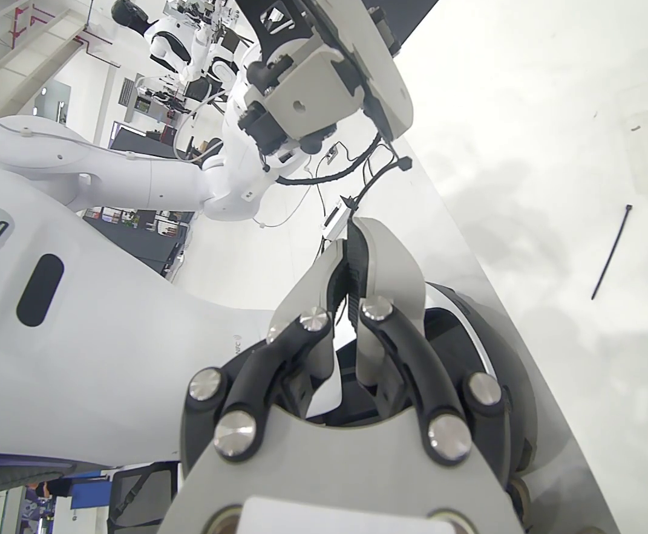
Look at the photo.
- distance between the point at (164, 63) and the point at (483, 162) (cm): 252.8
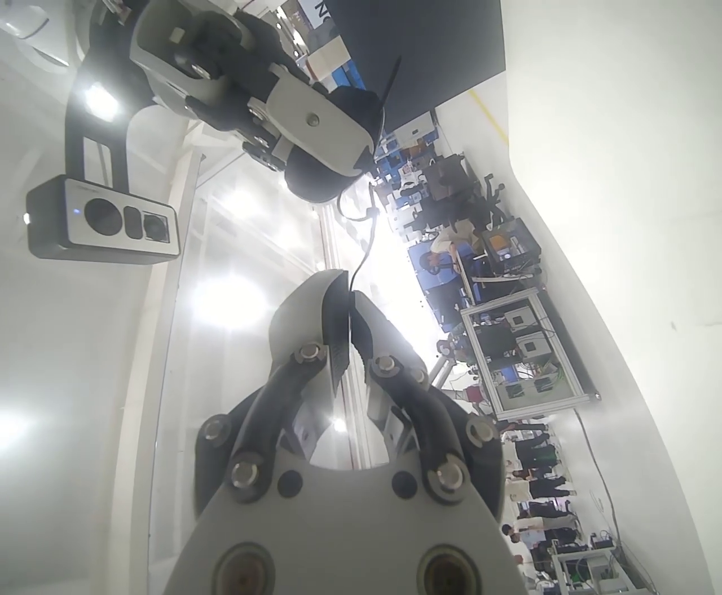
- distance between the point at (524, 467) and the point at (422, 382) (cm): 579.4
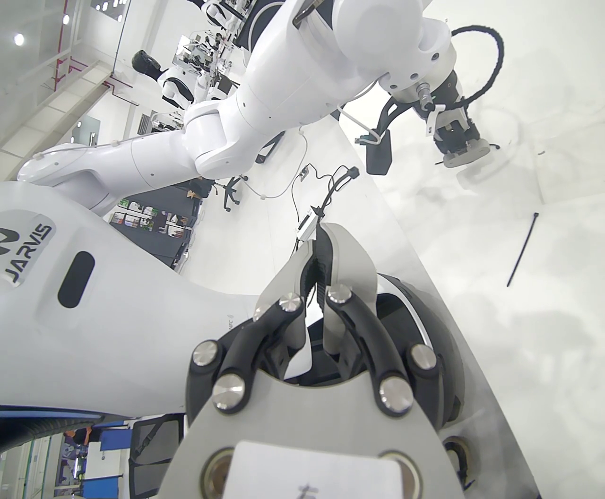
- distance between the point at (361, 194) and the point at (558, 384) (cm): 129.0
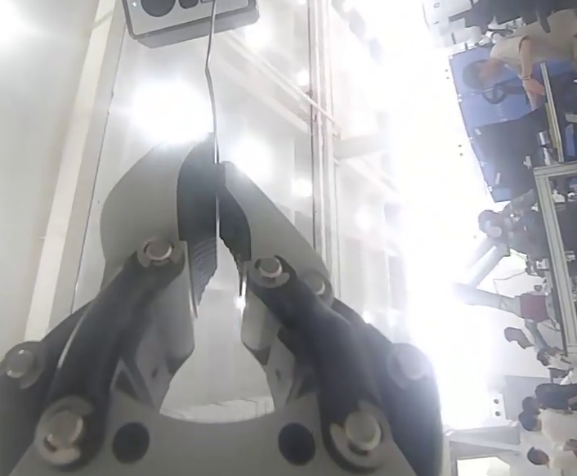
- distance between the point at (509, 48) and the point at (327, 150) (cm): 326.0
